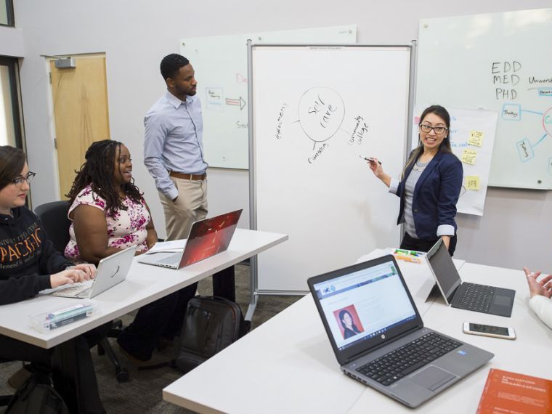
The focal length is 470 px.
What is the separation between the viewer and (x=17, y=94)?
17.9 feet

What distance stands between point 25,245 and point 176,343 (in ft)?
3.68

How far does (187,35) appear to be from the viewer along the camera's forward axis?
412 centimetres

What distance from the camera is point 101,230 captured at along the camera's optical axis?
7.18ft

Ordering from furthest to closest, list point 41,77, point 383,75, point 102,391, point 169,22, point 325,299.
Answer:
point 41,77
point 169,22
point 383,75
point 102,391
point 325,299

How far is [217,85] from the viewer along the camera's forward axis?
4.01m

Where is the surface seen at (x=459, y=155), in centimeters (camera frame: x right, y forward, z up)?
(124, 307, 35)

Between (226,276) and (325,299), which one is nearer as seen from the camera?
(325,299)

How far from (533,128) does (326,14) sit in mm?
1699

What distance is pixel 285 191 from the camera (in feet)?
10.1

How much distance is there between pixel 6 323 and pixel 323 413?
104 cm

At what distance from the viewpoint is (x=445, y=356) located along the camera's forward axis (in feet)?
4.04

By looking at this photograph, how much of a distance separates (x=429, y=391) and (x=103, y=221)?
1650 millimetres

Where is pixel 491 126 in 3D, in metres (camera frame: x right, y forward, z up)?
(1.42, 2.96, 0.53)

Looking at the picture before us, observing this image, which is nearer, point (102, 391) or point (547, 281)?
point (547, 281)

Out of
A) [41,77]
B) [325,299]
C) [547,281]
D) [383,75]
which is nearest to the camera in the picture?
[325,299]

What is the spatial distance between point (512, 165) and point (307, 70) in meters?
1.49

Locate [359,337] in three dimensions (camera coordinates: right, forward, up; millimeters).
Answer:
(227, 1241, -352)

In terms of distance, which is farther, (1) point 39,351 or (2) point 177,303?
(2) point 177,303

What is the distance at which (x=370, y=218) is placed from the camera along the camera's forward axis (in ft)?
9.75

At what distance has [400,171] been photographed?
2890mm

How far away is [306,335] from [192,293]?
1387mm

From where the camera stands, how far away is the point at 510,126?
9.62 ft
